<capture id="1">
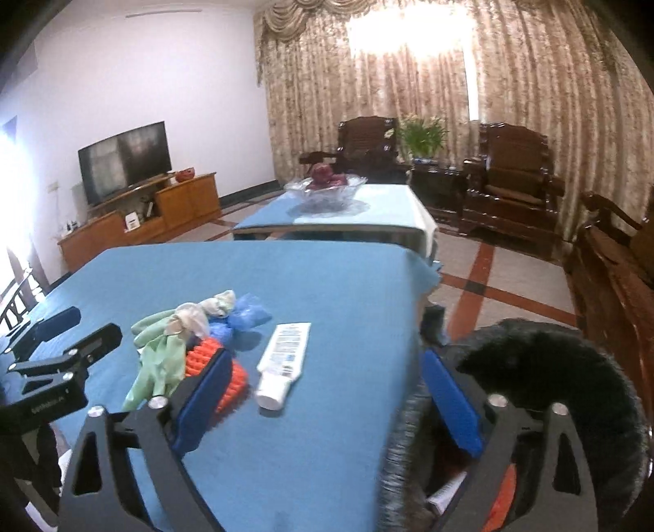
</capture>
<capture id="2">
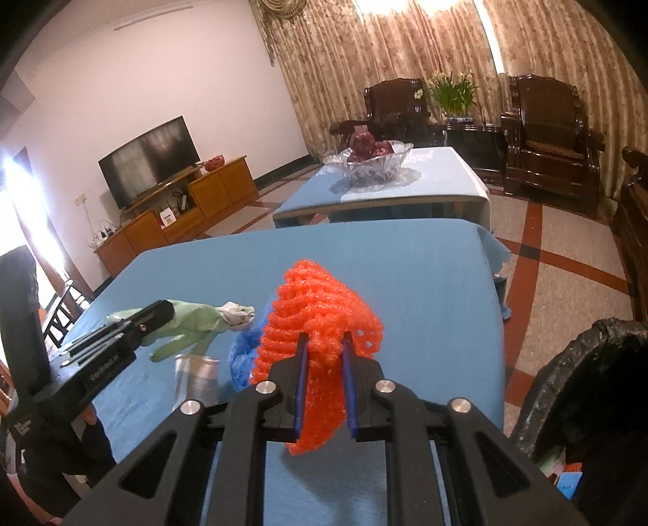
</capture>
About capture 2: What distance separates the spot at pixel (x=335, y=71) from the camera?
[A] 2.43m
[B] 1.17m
A
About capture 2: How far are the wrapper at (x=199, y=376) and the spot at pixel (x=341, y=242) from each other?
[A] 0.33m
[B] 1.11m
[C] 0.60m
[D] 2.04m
A
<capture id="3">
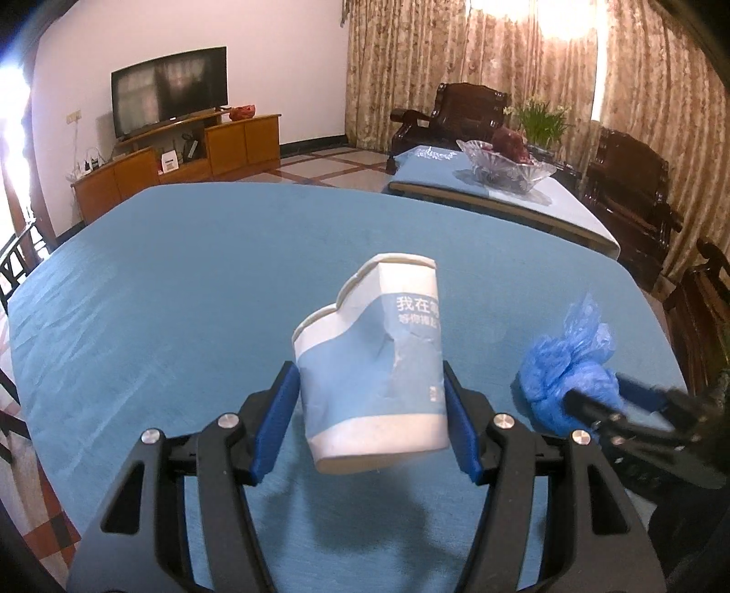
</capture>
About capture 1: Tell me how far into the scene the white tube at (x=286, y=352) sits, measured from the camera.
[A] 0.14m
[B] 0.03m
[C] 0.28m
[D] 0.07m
C
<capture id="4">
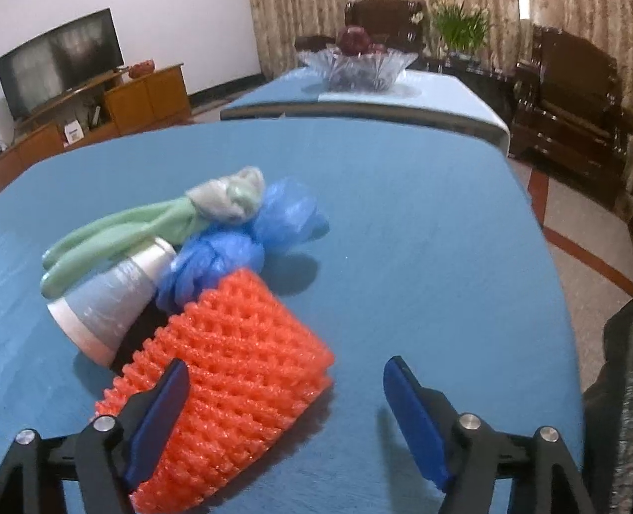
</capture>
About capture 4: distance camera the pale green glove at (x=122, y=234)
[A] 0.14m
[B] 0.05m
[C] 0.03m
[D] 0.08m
A
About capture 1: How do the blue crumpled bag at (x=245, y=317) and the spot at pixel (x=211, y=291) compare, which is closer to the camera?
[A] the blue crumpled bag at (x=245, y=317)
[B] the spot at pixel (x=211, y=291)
A
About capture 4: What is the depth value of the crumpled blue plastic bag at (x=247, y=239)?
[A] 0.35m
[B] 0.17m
B
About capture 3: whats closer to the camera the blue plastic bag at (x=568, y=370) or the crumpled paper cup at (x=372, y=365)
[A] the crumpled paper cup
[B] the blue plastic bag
A
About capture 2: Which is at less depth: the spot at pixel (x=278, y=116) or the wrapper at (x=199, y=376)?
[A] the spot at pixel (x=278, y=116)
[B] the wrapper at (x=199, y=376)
B
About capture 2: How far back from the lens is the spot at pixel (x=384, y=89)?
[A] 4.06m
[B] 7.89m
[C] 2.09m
C
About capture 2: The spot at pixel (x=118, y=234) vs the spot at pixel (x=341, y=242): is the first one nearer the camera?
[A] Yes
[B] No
B
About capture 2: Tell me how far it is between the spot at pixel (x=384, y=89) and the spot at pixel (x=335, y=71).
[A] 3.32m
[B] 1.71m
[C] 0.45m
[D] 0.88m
D
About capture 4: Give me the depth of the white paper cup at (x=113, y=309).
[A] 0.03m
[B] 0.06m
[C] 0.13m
C
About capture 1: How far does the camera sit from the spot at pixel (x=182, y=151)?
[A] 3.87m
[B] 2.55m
B
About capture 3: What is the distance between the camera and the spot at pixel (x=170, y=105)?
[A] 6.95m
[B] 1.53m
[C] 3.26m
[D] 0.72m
B
